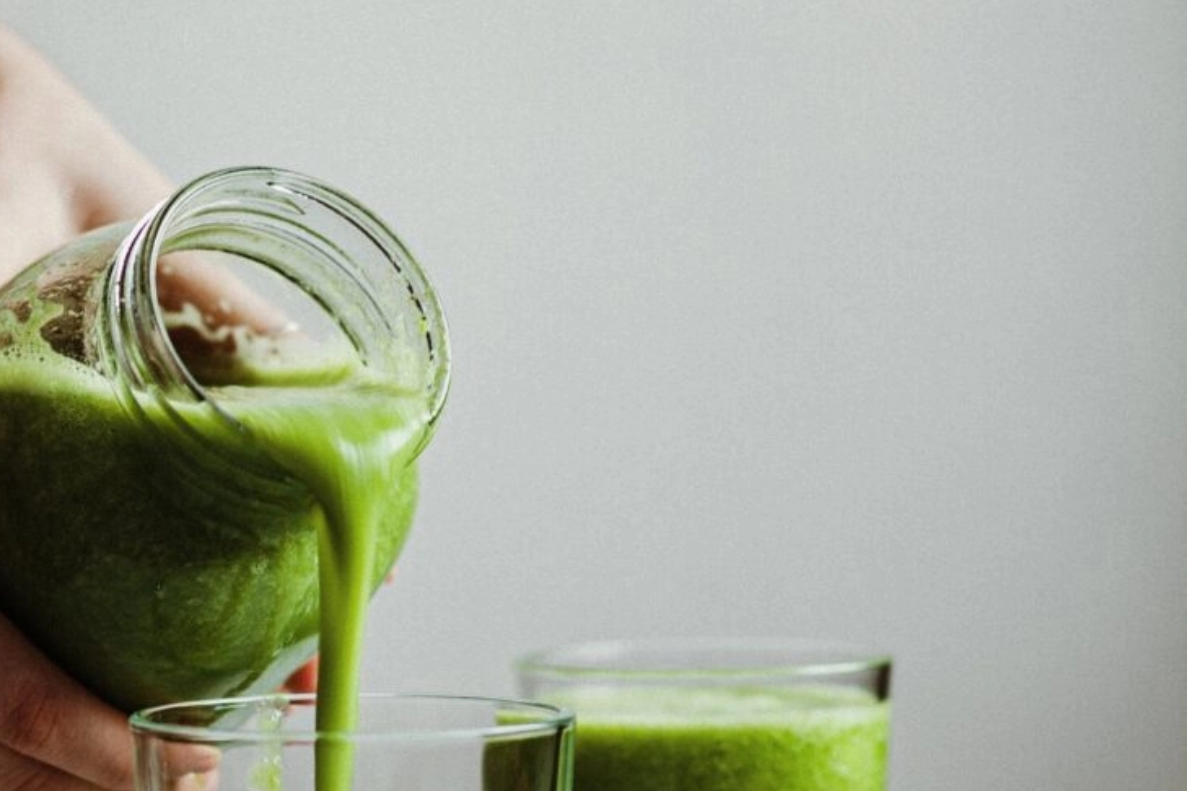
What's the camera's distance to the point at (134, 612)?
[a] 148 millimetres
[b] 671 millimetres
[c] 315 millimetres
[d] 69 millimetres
[b] 671 millimetres

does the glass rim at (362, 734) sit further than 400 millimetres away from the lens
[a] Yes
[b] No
[a] Yes

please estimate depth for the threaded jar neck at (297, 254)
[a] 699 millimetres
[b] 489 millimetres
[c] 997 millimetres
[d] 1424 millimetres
[a] 699 millimetres

